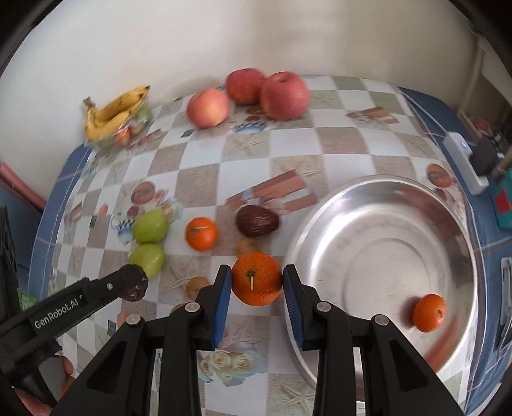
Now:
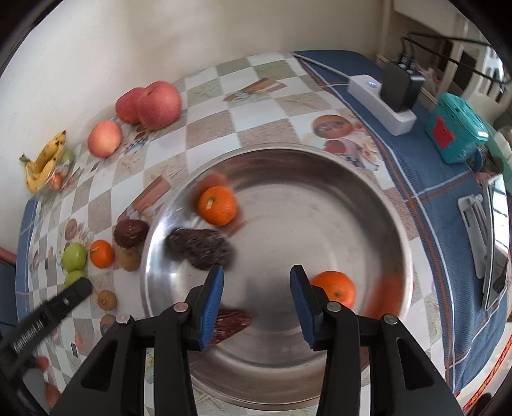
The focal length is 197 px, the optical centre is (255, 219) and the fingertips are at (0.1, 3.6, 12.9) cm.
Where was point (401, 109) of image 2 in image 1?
[480, 174]
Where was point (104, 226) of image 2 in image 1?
[203, 202]
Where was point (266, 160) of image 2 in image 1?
[402, 192]
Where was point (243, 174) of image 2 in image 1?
[383, 198]
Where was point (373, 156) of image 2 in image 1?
[461, 210]
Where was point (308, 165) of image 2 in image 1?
[426, 207]
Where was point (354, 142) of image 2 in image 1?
[451, 194]
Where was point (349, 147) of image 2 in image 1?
[448, 198]
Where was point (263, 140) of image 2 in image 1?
[393, 171]
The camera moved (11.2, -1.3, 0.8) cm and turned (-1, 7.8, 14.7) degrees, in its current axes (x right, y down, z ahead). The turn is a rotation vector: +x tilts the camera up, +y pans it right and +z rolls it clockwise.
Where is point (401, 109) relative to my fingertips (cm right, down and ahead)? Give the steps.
Match in image 1: (480, 174)
Lens distortion: too large to triangulate
Depth by eye ≈ 16.9 cm
Right of the camera ≈ 18.6 cm
Down from the camera ≈ -14.0 cm
From the fingertips = (right, down, depth) − fingertips = (18.6, -14.0, 16.9) − (0.1, 3.6, 12.9) = (18.5, -17.6, 4.0) cm
If I closed now, would that point be between the fingertips? no
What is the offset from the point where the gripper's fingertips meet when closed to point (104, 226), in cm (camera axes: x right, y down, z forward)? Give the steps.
Match in image 1: (203, 202)
Lens distortion: too large to triangulate
Depth by eye ≈ 21.3 cm
Right of the camera ≈ -20.7 cm
Down from the camera ≈ 0.9 cm
From the fingertips = (right, down, depth) − fingertips = (-20.7, 0.9, 21.3) − (0.1, 3.6, 12.9) = (-20.8, -2.7, 8.4) cm
If I closed now, would that point be between the fingertips? no
